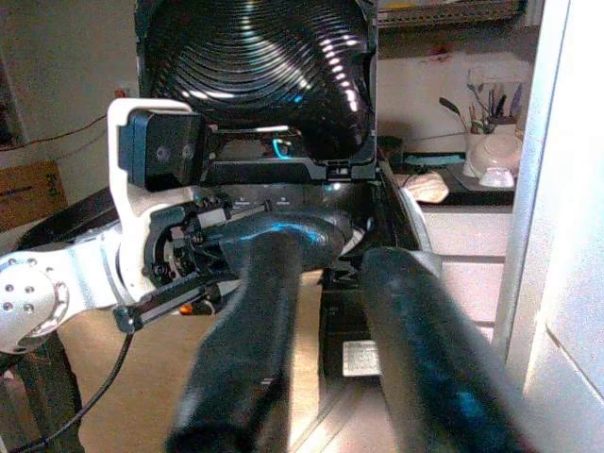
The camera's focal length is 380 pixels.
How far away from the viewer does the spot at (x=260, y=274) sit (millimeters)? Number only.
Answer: 81
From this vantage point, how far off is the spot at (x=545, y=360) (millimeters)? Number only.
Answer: 295
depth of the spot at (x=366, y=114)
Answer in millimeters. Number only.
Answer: 688
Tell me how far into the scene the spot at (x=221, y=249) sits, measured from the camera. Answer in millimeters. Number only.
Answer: 184
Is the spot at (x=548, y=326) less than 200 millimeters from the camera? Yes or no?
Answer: No.
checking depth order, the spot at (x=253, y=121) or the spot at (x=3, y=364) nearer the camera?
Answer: spot at (x=3, y=364)
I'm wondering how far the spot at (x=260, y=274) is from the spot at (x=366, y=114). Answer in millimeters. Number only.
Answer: 653
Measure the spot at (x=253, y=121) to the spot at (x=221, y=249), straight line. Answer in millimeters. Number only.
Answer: 554
